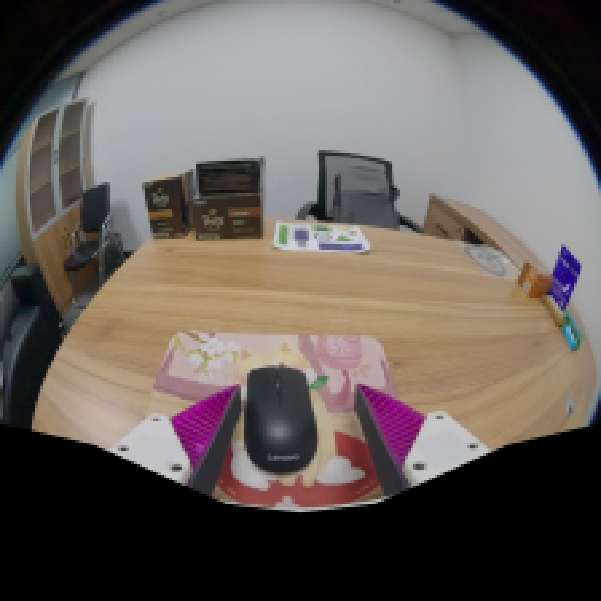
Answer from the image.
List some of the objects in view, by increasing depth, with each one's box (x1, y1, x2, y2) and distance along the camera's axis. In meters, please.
black computer mouse: [244, 365, 317, 472], 0.163 m
pink mouse pad: [153, 330, 397, 510], 0.222 m
brown cardboard box: [142, 172, 190, 239], 0.424 m
brown cardboard box: [193, 193, 263, 241], 0.442 m
wooden cabinet: [424, 193, 547, 274], 1.041 m
black office chair: [298, 150, 424, 233], 1.097 m

